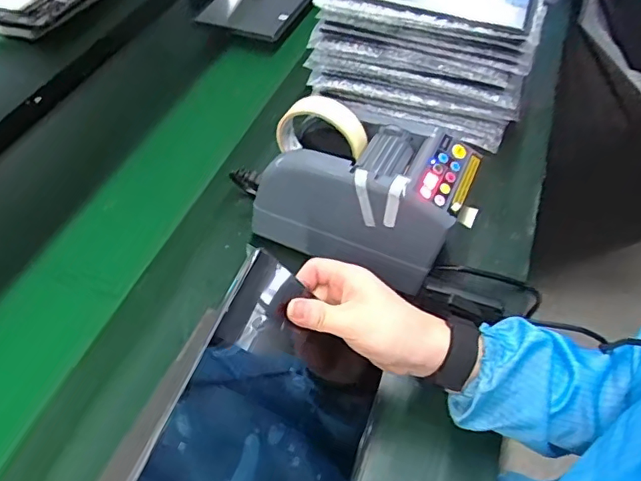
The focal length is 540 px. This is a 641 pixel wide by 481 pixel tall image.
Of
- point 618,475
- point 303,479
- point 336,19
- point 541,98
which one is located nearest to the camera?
point 618,475

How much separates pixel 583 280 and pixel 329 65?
3.447 ft

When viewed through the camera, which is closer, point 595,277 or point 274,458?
point 274,458

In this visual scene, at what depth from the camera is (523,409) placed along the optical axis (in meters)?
0.415

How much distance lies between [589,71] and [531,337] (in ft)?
2.843

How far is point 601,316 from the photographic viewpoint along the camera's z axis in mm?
1489

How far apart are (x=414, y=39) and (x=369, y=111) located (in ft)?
0.379

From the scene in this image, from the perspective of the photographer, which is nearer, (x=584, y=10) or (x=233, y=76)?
(x=233, y=76)

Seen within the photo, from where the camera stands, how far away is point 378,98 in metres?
0.733

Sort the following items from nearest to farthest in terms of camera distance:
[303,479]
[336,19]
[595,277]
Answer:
[303,479] < [336,19] < [595,277]

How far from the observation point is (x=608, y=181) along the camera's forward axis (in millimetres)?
1123

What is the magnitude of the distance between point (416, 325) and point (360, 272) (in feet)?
0.200

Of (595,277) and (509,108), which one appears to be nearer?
(509,108)

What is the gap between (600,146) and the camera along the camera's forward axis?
1.102 metres

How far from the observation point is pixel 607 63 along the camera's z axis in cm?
110.4

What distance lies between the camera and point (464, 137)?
2.342ft

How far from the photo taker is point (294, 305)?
40.6 cm

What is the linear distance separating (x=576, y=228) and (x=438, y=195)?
869 mm

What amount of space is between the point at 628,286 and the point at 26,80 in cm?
153.8

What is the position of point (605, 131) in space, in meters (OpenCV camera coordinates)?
(0.581, -0.222, 1.093)

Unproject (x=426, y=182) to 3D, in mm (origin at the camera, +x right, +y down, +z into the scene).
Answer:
(96, -52, 484)

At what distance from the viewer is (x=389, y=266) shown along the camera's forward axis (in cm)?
53.7

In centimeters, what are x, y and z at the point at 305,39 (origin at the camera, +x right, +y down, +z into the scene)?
(-2.0, -26.9, 71.5)
